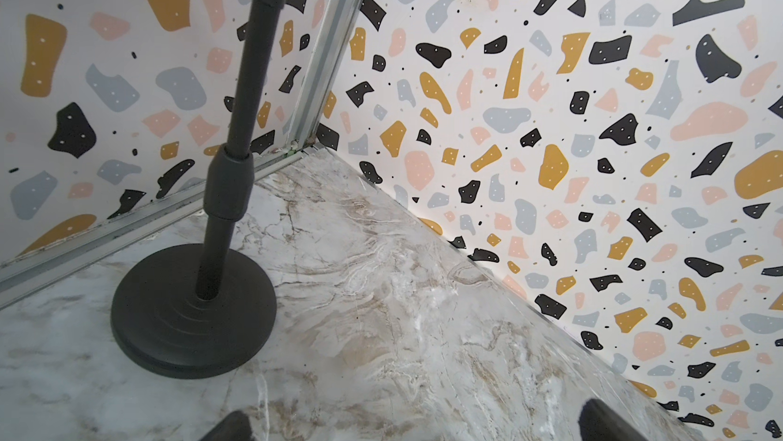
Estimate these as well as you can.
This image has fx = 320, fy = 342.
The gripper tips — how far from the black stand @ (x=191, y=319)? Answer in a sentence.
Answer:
Measured at the fingertips, my distance to the black stand @ (x=191, y=319) is 21.7 centimeters.
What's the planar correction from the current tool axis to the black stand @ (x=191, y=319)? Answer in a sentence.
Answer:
The sideways and vertical offset from the gripper's axis to the black stand @ (x=191, y=319) is 16.1 centimeters left and 6.8 centimeters down.
